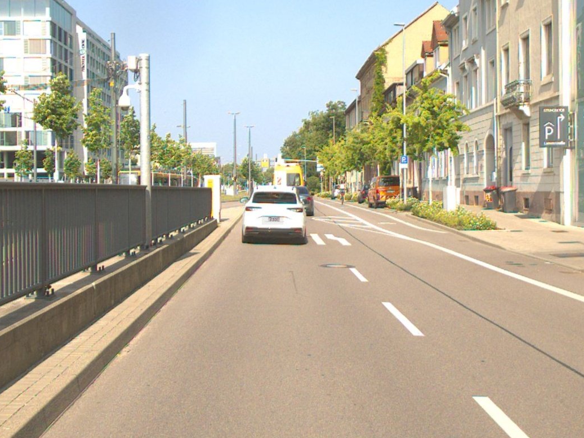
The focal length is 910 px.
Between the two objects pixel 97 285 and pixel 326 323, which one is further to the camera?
pixel 326 323

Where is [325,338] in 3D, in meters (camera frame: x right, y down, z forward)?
(0.36, 1.20, 9.68)

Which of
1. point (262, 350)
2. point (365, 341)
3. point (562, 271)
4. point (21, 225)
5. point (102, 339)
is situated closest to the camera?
point (21, 225)

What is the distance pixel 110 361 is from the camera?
800 cm

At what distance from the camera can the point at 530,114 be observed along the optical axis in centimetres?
3967

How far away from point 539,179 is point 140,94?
27.2 meters

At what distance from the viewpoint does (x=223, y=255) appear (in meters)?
21.2

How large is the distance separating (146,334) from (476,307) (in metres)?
5.08

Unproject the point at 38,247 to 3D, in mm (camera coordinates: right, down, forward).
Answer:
(-2232, 240, 8031)

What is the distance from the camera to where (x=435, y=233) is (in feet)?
107

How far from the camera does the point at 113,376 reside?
754 cm

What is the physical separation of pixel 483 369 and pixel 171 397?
2794 mm

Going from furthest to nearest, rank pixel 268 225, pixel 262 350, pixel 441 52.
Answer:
pixel 441 52
pixel 268 225
pixel 262 350

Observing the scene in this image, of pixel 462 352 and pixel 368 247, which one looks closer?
pixel 462 352

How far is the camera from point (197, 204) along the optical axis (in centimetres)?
2512

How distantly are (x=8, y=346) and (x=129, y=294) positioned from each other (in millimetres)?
5319

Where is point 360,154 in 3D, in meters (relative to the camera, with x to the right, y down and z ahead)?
(5.87, -5.28, 77.97)

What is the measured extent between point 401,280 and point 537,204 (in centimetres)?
2421

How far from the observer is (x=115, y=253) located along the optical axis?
468 inches

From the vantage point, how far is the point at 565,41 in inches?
1372

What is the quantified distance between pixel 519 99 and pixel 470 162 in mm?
11097

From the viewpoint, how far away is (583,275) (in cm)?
1842

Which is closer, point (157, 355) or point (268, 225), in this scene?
point (157, 355)
